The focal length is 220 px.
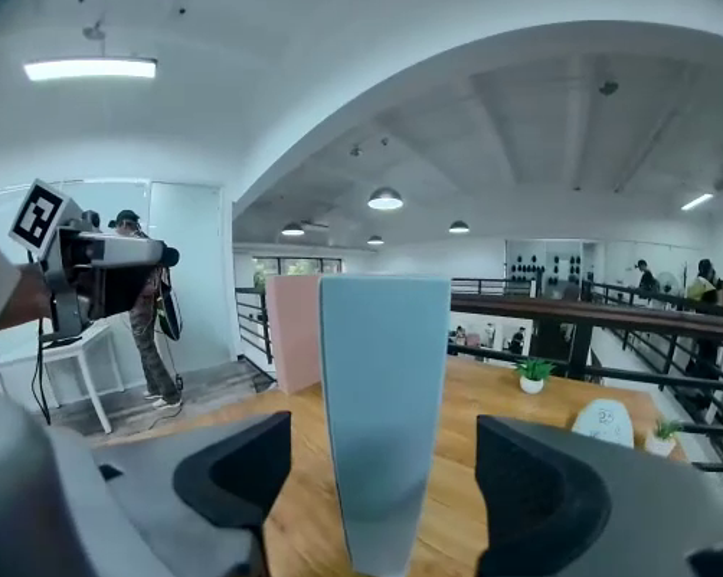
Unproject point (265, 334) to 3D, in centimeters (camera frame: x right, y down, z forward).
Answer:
(-110.0, 51.1, 236.7)

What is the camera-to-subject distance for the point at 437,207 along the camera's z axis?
21.396ft

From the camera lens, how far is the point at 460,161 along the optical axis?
4.065 metres

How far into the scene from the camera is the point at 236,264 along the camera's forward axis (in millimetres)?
5548

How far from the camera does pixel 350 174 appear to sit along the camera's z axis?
4697 mm

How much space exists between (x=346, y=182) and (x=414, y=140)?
2029 millimetres

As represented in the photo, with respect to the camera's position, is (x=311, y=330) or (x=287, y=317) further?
(x=311, y=330)

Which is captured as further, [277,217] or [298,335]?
[277,217]

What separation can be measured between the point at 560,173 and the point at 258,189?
20.204 ft

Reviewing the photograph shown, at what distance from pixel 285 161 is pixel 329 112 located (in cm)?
71.4

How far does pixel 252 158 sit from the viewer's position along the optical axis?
7.417ft

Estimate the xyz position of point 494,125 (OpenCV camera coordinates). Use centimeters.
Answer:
(210.2, -273.9, 278.9)

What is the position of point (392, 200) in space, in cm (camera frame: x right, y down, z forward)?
(42.8, -126.7, 301.6)

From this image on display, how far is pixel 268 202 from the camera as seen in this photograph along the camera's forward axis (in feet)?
18.737

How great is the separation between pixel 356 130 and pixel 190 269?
3160 millimetres

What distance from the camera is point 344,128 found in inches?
54.01

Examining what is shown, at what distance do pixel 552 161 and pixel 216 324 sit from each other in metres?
6.744

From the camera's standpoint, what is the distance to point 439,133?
3.213 metres

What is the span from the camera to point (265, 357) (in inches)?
103.82

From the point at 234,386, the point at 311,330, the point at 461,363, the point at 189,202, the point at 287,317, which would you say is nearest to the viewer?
the point at 287,317

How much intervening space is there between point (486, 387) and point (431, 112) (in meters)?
3.764

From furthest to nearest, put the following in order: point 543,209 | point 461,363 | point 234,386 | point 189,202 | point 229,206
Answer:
point 543,209, point 229,206, point 189,202, point 234,386, point 461,363

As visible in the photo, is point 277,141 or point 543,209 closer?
point 277,141
